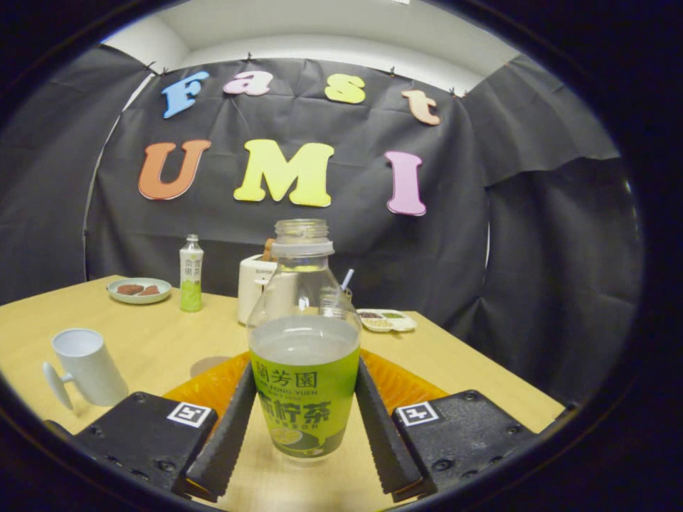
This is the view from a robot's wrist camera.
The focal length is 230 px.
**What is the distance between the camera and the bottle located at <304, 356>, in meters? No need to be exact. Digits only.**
0.10

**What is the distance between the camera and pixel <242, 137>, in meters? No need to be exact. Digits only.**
0.72

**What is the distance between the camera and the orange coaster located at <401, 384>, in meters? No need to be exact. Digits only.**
0.10

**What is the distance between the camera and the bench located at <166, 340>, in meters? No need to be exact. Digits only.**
0.30

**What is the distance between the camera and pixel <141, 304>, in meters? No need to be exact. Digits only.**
0.43

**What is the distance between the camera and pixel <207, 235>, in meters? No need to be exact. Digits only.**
0.70

